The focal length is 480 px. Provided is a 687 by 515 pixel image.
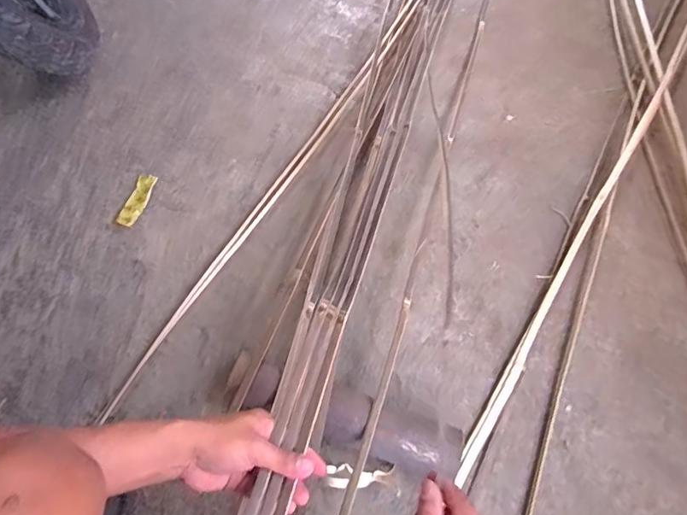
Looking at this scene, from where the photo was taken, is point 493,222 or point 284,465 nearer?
point 284,465

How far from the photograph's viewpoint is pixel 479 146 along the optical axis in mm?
936

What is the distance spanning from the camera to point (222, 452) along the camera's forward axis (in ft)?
1.56

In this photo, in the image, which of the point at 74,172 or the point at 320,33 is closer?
the point at 74,172

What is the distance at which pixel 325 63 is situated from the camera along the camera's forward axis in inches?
39.12

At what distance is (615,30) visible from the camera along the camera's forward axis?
1.14 m

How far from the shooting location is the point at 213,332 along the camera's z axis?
73.4 cm

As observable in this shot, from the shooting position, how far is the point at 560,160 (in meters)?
0.95

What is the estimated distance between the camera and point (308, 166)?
0.88 meters

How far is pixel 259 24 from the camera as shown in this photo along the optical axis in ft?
3.34

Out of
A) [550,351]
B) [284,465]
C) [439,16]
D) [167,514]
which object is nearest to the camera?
[284,465]

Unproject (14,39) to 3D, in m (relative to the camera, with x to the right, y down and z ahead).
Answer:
(-0.478, -0.317, 0.637)

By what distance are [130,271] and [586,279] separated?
73.9 centimetres

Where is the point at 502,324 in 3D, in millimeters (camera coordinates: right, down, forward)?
(247, 100, 787)

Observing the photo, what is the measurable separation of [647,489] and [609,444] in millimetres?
68

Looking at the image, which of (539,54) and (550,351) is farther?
(539,54)

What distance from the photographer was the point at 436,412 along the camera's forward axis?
0.73 metres

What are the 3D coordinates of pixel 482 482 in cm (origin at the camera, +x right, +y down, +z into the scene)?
(18.5, 30.0, 69.7)

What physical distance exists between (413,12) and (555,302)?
702mm

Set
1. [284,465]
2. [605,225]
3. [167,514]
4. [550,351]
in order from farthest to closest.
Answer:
[605,225] > [550,351] > [167,514] > [284,465]

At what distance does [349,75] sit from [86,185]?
0.56 metres

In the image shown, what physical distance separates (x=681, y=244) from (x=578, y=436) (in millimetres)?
410

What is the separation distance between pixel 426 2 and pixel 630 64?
18.61 inches
